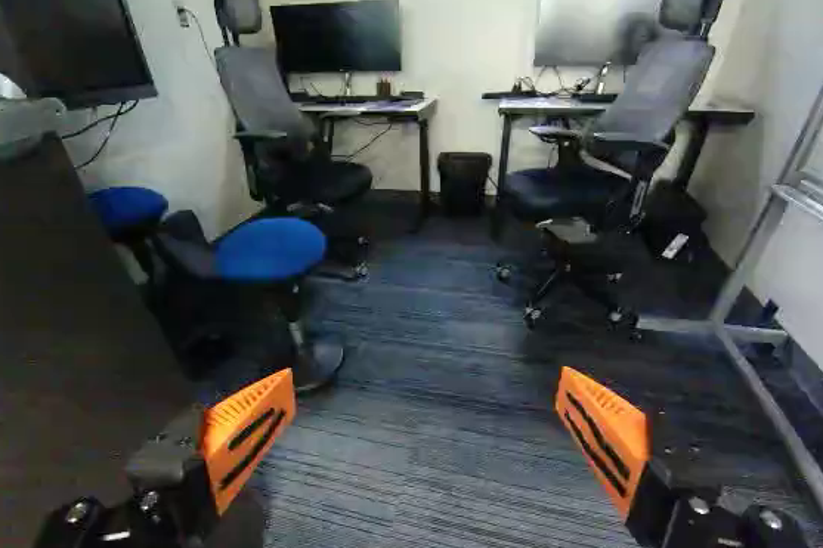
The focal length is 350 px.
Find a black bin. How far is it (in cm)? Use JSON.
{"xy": [461, 172], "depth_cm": 240.4}
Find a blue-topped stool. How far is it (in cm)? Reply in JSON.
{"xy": [130, 213], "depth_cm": 130.2}
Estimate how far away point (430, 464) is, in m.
1.053
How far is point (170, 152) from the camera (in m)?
1.803
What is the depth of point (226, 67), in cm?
148.4
